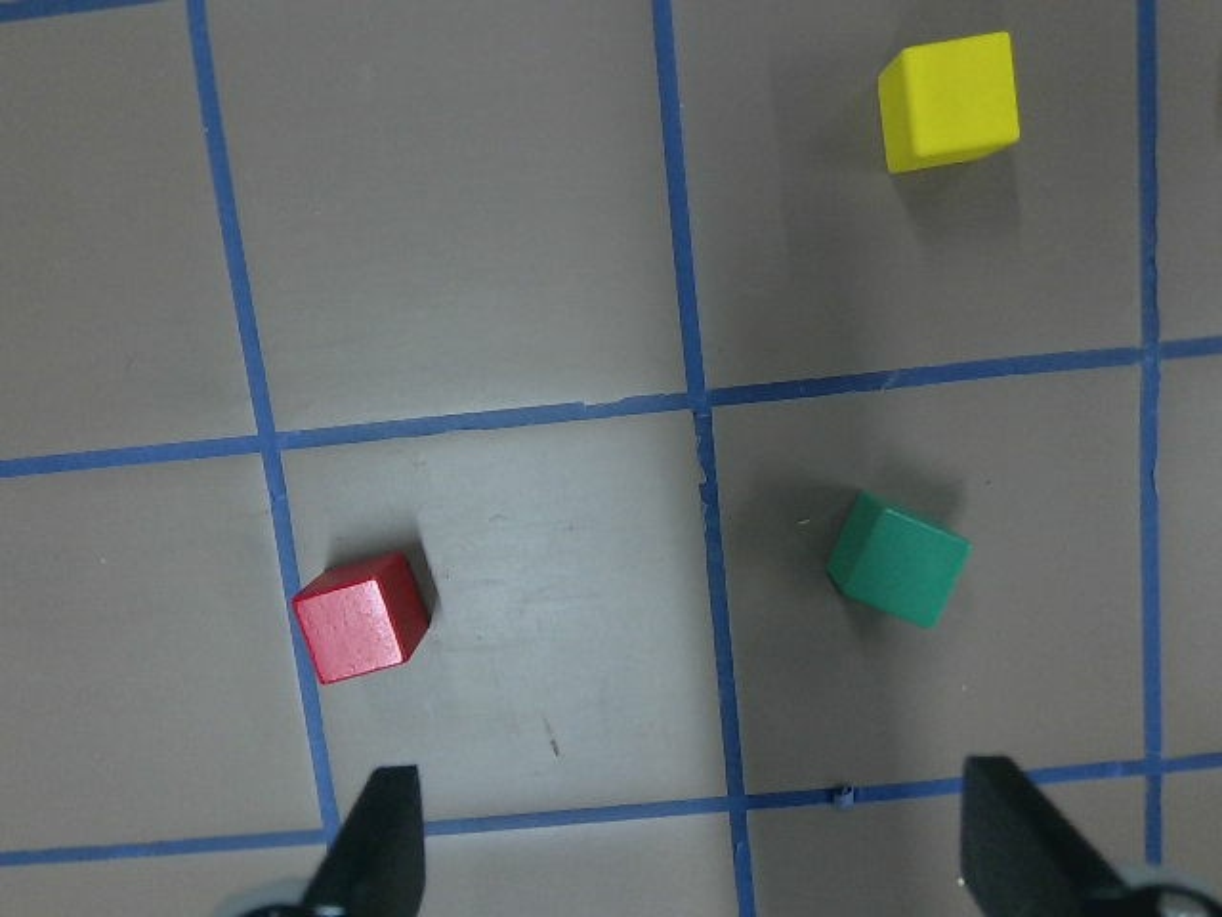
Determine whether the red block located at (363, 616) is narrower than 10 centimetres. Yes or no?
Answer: Yes
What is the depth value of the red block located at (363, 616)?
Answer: 45.8 centimetres
